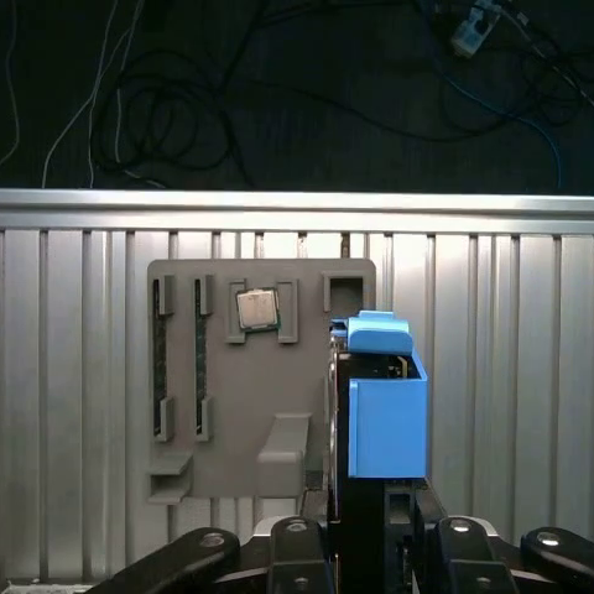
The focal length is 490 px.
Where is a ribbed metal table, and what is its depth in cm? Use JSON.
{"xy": [566, 410], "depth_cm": 46.2}
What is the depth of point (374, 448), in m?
0.12
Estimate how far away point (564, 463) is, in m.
0.46
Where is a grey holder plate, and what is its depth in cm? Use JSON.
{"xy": [245, 396], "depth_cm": 44.7}
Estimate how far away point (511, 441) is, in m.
0.46
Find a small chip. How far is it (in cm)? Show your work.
Position in the image: (258, 311)
Edge pixels: (256, 289), (259, 329)
Size in pixels = √((259 - 256)² + (329 - 289)²) = 40 px
True size ≈ 3.5 cm
Distance = focal length × true size / size in pixels = 490 × 3.5 / 40 = 42.9 cm
